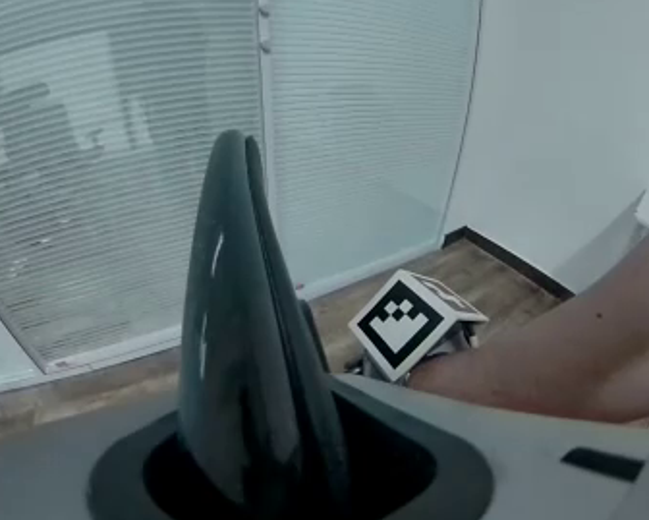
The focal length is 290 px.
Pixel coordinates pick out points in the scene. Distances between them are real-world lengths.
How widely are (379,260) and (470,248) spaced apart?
72.7 centimetres

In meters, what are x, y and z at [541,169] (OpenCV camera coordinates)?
(1.220, -0.476, 1.415)

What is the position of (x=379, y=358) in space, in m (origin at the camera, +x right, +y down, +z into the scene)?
(0.048, 0.086, 0.250)

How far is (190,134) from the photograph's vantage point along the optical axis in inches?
32.76

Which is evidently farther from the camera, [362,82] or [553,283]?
[553,283]

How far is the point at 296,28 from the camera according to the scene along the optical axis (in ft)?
2.600

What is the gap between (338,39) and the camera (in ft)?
2.908

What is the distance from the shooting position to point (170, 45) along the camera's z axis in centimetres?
64.8

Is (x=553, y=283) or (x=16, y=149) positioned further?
(x=553, y=283)

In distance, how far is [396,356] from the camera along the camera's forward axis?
0.244m

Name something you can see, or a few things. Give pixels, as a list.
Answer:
- glass partition [51,87]

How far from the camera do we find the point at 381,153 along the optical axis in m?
1.278

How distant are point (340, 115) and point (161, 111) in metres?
0.663

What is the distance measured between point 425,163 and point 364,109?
53.3cm

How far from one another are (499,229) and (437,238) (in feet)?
1.358

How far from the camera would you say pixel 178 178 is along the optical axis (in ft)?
2.934

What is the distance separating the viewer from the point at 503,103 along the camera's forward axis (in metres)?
1.369

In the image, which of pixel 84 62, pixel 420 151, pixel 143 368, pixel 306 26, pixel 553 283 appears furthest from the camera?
pixel 553 283
